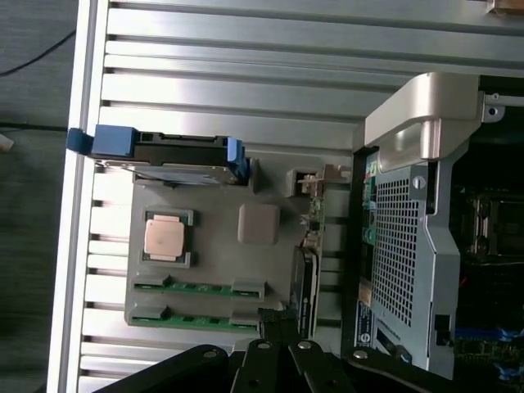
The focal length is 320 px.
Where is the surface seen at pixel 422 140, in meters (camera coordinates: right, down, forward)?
(0.111, -0.041, 0.222)

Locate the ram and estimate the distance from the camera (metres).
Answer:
(196, 288), 0.353 metres

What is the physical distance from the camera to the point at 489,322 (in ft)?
1.156

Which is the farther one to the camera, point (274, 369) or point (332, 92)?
point (332, 92)

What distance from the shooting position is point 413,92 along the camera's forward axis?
0.721ft

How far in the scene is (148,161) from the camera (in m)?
0.225

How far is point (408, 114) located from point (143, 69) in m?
0.307

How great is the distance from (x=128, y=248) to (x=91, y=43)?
0.830 feet

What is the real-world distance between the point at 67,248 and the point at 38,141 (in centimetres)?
111.2

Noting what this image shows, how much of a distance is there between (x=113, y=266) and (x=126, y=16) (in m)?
0.301

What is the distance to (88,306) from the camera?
0.380 m

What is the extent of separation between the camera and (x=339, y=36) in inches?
15.11

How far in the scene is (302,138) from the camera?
38.0 centimetres

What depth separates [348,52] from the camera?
0.383 meters

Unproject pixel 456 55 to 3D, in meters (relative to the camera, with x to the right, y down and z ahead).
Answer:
(0.234, -0.174, 0.383)

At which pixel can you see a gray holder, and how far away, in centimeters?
[213,242], 36.9 centimeters

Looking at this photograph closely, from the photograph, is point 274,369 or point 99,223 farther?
point 99,223

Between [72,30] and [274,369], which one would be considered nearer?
[274,369]

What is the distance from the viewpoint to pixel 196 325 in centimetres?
34.8
